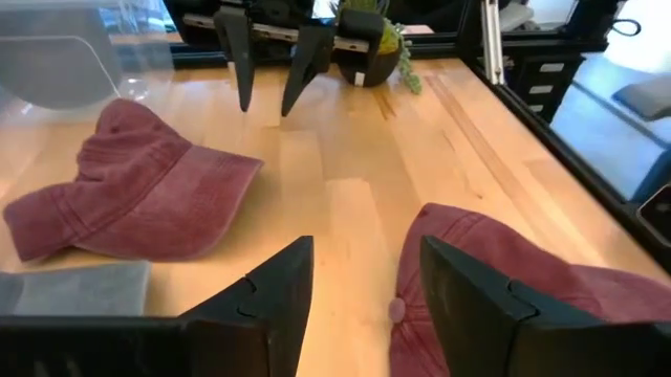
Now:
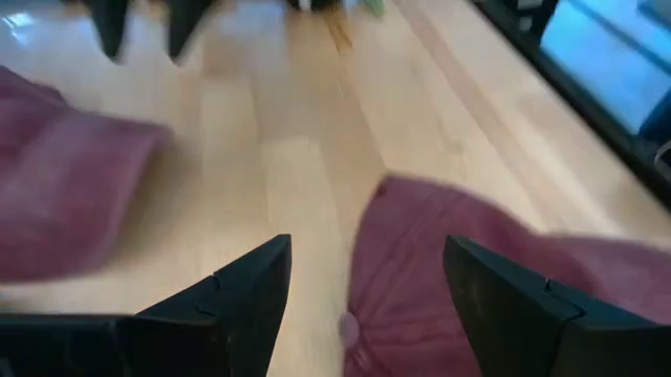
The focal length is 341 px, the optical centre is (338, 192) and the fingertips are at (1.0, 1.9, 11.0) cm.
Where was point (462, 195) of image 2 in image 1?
[484, 216]
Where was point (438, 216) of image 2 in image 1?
[465, 231]
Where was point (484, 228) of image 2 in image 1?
[498, 241]
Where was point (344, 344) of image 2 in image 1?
[392, 321]
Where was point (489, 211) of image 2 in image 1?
[503, 228]
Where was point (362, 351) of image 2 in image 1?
[406, 324]
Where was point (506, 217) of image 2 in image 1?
[517, 234]
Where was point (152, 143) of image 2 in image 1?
[257, 170]
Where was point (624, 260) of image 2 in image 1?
[615, 281]
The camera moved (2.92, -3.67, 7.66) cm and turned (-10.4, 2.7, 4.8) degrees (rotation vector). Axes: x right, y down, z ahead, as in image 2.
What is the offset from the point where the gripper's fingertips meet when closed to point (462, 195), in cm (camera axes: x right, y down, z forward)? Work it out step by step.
In image 1: (484, 216)
Lens distortion: small
Corrected for the turn = (484, 216) rotated by (10.4, -2.7, -4.8) degrees = (465, 143)
Shift in y = 143 - 195 = -52 px
Pixels from centre = 143 - 192 = -49 px
Depth = (focal length * move down - pixels from centre * move ahead) / shift = (341 * (-3.67) - (-49) * 7.66) / (-52) = (-1251.47 - (-375.34)) / (-52) = -876.13 / (-52) = 16.8 cm
Right of the camera = (x - centre x) * depth / focal length = (462 - 338) * 16.8 / 341 = 6.1 cm
Down from the camera = (y - centre y) * depth / focal length = (195 - 192) * 16.8 / 341 = 0.1 cm
Offset = (right, down, depth) - fingertips = (6.1, 0.1, 16.8) - (1.0, 1.9, 11.0) = (5.1, -1.8, 5.8) cm
Between the fingers? no
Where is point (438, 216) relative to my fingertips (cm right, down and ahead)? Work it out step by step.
In image 1: (465, 231)
Lens distortion: small
Corrected for the turn = (465, 231) rotated by (10.4, -2.7, -4.8) degrees = (447, 159)
Shift in y = 159 - 216 = -57 px
Pixels from centre = 159 - 192 = -33 px
Depth = (focal length * move down - pixels from centre * move ahead) / shift = (341 * (-3.67) - (-33) * 7.66) / (-57) = (-1251.47 - (-252.78)) / (-57) = -998.69 / (-57) = 17.5 cm
Right of the camera = (x - centre x) * depth / focal length = (438 - 338) * 17.5 / 341 = 5.1 cm
Down from the camera = (y - centre y) * depth / focal length = (216 - 192) * 17.5 / 341 = 1.2 cm
Offset = (right, down, depth) - fingertips = (5.1, 1.2, 17.5) - (1.0, 1.9, 11.0) = (4.1, -0.7, 6.5) cm
Between the fingers? no
